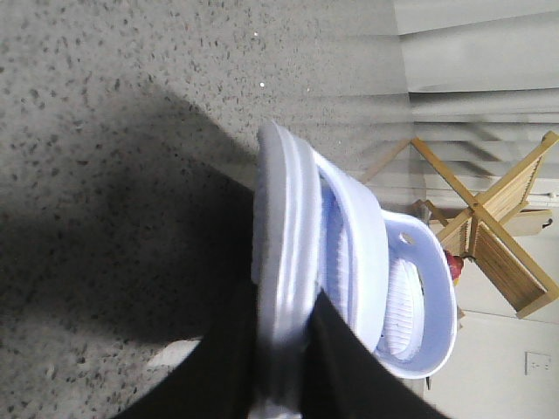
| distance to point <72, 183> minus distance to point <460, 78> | -66 centimetres |
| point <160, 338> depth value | 18 centimetres |
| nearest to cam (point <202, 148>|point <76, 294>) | point <76, 294> |
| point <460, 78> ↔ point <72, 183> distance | 80 centimetres |
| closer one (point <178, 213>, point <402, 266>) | point <178, 213> |
